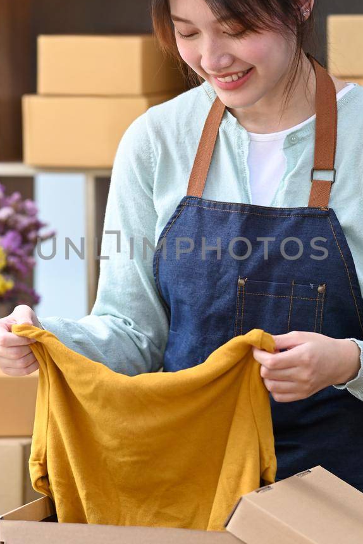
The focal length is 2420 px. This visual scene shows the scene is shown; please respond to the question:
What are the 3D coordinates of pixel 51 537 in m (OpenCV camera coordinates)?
(-0.14, 0.28, 2.58)

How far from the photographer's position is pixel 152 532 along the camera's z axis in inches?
100

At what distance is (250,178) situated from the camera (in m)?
3.50

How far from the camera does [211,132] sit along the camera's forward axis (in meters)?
3.53

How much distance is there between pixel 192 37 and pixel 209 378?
0.55m

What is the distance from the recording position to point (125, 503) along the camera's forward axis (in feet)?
9.89

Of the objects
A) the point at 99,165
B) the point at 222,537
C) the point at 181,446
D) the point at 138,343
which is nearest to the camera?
the point at 222,537

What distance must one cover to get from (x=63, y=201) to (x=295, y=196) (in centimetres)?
444

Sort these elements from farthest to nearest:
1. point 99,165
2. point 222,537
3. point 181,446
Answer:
point 99,165 > point 181,446 > point 222,537

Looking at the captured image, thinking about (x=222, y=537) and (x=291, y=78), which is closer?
(x=222, y=537)

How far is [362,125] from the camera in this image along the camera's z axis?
3383mm

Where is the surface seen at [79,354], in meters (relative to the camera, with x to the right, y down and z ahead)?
(-0.12, 0.10, 2.94)

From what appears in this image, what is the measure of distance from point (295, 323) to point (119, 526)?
0.89 metres

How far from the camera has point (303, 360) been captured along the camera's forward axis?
2.84m

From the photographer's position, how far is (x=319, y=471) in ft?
9.28

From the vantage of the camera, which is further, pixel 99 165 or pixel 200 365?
pixel 99 165

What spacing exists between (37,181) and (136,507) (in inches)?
192

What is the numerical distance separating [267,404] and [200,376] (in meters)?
0.11

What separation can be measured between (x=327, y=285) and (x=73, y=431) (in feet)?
1.81

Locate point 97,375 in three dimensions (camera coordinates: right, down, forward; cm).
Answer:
(-10, 12, 289)

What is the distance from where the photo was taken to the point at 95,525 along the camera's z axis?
2569 mm

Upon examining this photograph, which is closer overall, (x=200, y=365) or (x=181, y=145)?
(x=200, y=365)

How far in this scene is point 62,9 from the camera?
21.5 ft
